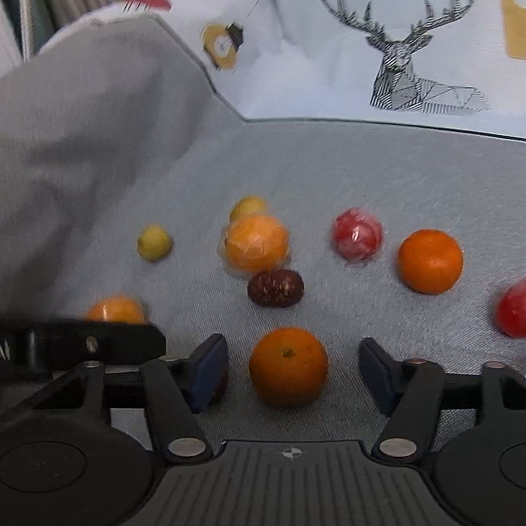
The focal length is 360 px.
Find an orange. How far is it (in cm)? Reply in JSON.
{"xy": [290, 361], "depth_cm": 15.5}
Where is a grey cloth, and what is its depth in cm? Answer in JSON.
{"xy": [111, 134], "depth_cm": 26.5}
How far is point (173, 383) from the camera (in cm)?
8.2
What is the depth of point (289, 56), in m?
0.416
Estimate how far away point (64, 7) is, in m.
0.488
